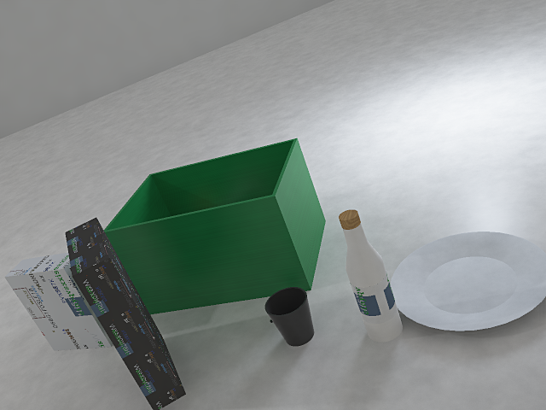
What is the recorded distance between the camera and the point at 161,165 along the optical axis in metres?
2.109

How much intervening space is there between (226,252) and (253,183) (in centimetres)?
25.3

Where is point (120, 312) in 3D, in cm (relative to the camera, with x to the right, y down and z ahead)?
(-23.8, 16.8, 88.1)

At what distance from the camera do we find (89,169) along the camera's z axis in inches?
93.94

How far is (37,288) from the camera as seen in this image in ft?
3.739

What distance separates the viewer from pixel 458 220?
115.1cm

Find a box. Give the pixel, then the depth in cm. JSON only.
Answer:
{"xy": [57, 303], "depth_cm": 114.9}

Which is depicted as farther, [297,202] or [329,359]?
[297,202]

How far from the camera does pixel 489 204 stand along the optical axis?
1.165 meters

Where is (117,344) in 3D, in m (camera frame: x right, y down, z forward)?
(-0.248, 0.222, 0.895)

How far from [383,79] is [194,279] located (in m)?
1.271

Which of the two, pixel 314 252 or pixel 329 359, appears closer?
pixel 329 359

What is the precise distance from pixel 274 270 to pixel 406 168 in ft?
1.684

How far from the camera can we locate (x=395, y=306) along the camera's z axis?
913 millimetres

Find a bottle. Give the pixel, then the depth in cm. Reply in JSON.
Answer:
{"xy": [369, 282], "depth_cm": 86.9}

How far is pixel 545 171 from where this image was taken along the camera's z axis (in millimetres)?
1202

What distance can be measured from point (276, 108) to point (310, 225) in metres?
1.125

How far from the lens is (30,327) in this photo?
1366 mm

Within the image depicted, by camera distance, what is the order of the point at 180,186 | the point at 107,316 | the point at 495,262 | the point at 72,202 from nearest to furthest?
the point at 107,316 < the point at 495,262 < the point at 180,186 < the point at 72,202

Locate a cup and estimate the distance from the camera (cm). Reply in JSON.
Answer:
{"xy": [293, 322], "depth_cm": 95.1}
